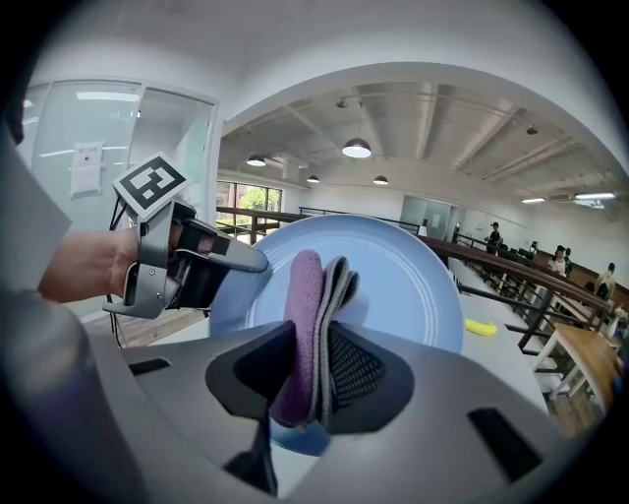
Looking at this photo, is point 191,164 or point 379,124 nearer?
point 191,164

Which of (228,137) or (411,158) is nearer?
(228,137)

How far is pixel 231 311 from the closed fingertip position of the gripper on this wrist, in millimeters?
125

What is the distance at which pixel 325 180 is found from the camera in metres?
6.65

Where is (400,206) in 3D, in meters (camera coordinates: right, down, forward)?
(3.584, -1.858, 5.578)

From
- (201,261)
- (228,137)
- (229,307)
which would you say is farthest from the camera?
(228,137)

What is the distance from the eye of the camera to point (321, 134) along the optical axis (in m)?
4.14

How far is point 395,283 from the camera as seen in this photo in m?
0.15

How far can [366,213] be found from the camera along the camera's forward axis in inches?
247.88

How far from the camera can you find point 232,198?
5.40 m

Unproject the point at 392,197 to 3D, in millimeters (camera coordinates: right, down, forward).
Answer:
(3257, -2229, 5608)

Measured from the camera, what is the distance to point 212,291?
164 mm

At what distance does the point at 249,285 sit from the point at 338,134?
550.1cm

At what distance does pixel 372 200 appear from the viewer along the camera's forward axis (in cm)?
600.6

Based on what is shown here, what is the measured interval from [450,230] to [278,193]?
813.2 centimetres

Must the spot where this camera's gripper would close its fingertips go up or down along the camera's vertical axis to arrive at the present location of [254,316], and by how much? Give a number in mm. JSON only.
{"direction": "down", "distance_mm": 38}

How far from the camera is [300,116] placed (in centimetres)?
322.0

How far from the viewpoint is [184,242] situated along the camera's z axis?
0.12 metres

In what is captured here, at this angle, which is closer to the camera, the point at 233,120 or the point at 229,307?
the point at 229,307

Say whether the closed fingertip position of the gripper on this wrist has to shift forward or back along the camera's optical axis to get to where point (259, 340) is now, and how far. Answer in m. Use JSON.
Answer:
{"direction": "back", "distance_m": 0.031}

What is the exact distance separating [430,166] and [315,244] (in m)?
7.05

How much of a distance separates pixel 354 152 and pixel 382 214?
14.056 ft

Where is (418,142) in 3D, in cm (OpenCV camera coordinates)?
(336.6, -352.6, 361.3)

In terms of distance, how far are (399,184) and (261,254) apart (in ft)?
22.29

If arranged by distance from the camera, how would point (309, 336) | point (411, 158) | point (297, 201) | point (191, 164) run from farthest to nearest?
point (297, 201) > point (411, 158) > point (191, 164) > point (309, 336)

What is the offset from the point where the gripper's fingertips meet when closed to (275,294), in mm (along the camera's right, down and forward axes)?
(-46, 7, 88)

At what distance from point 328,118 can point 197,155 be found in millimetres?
3608
